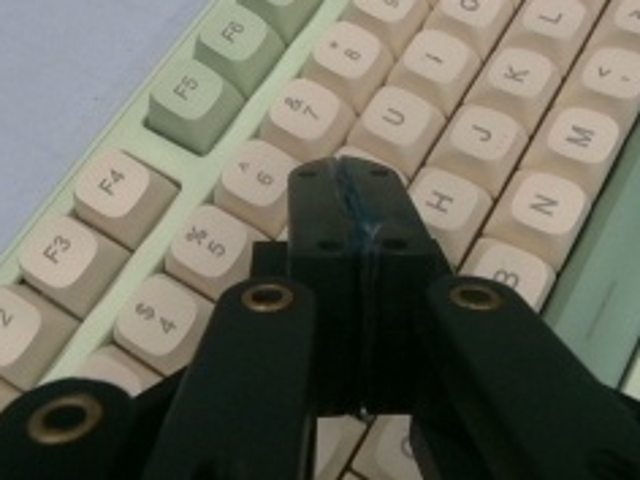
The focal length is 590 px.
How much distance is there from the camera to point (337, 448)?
4.28 inches

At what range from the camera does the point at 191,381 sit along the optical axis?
2.47 inches

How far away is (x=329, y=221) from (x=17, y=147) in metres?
0.142

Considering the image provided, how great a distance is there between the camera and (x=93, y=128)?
0.187 m

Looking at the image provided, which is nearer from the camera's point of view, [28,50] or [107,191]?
[107,191]

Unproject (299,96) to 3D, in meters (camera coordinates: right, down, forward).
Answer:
(-0.005, -0.033, 0.137)

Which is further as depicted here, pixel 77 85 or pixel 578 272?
pixel 77 85

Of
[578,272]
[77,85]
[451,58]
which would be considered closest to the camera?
[578,272]

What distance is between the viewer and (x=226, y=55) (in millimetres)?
141

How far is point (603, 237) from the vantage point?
121 mm

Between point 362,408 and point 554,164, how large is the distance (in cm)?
7.2

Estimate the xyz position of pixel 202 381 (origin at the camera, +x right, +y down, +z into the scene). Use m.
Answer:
(-0.013, 0.015, 0.063)

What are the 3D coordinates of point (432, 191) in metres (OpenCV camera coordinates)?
(0.024, -0.010, 0.127)

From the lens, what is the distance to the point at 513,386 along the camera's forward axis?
0.204ft

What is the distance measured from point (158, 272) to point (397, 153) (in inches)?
2.33

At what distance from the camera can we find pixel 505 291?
7.9 cm

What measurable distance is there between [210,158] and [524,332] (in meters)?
0.091

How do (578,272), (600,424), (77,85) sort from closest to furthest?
(600,424), (578,272), (77,85)

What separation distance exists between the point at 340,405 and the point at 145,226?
0.068 metres

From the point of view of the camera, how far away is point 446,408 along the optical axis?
76 mm

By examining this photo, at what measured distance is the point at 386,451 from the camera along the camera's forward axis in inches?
4.23
